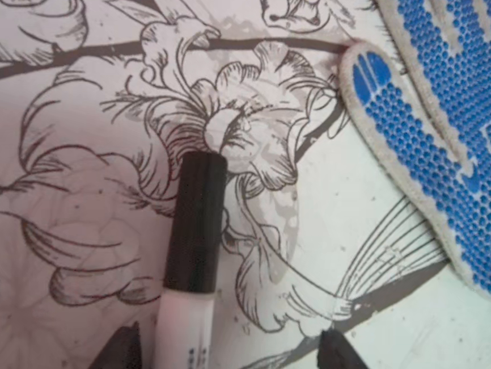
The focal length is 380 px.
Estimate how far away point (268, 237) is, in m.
0.120
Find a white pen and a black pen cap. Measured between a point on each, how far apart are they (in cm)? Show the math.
White pen: pixel (183, 326), depth ≈ 9.1 cm
Black pen cap: pixel (199, 208), depth ≈ 9.9 cm
Difference in the image plane ≈ 2.5 cm
Depth difference = 9.9 - 9.1 = 0.8 cm
Total distance = sqrt(difference in the image plane^2 + depth difference^2) = sqrt(2.5^2 + 0.8^2) = 2.6 cm
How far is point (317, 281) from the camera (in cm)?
12.4
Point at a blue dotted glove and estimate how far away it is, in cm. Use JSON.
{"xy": [486, 153], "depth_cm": 16.2}
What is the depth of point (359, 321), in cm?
12.7
